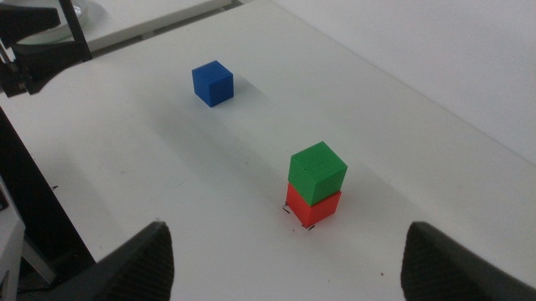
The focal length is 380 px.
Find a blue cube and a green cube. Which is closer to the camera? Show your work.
Blue cube: at (213, 76), depth ≈ 62.0 cm
Green cube: at (316, 171), depth ≈ 44.0 cm
Compare the depths: 44.0 < 62.0
Closer: green cube
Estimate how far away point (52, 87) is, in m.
0.656
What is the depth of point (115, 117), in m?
0.620
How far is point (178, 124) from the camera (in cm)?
61.9
